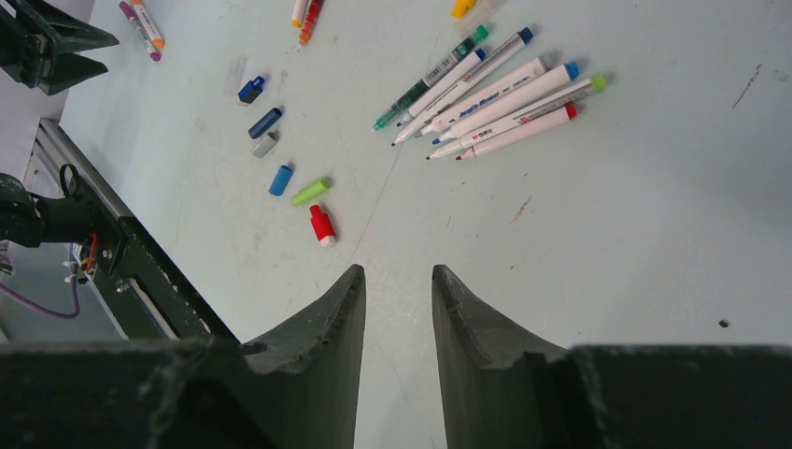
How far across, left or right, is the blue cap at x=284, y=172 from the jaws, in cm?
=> 11.2 cm to the left.
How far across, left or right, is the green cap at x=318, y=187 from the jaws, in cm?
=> 7.4 cm to the left.
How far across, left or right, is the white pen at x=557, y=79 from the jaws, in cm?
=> 10.5 cm to the right.
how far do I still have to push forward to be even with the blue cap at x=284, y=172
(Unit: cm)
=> 21.0 cm.
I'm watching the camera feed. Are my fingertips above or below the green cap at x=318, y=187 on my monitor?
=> Below.
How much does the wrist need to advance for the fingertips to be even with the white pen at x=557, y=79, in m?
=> 0.162 m.
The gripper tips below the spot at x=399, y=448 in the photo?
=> No.
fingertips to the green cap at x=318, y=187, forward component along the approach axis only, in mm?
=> 180 mm.
